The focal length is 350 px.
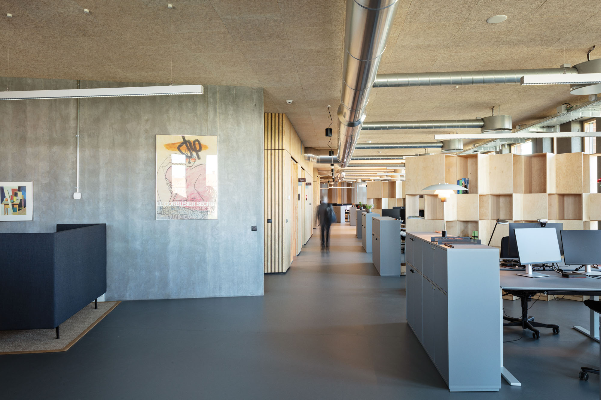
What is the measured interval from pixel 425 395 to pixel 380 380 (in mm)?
419

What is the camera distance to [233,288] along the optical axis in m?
6.19

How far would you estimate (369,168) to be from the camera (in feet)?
68.9

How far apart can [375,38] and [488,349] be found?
2858 mm

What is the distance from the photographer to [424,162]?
7.07m

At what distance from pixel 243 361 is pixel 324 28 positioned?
377 cm

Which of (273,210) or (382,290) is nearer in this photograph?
(382,290)

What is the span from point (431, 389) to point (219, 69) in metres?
4.88

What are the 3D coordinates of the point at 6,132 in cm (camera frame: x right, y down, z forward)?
(-476, -109, 574)

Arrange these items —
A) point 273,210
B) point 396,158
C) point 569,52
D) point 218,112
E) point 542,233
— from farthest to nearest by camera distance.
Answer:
1. point 396,158
2. point 273,210
3. point 218,112
4. point 569,52
5. point 542,233

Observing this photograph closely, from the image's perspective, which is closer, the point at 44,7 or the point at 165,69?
the point at 44,7

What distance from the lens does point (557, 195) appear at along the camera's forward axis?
6898 mm

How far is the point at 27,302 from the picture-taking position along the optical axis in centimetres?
427

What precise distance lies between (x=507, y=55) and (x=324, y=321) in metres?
4.51

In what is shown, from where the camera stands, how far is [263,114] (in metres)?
7.30

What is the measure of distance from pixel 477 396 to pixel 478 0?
371cm

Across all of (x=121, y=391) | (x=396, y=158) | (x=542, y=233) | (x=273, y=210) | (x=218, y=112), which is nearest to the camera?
(x=121, y=391)

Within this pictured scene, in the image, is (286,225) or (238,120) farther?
(286,225)

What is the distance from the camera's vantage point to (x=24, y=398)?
9.93 feet

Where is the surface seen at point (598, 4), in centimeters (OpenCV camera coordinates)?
(301, -197, 358)

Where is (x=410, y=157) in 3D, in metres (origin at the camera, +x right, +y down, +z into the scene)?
(2.24, -0.85, 7.20)

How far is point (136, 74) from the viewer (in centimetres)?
556

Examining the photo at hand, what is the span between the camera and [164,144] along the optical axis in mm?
6016
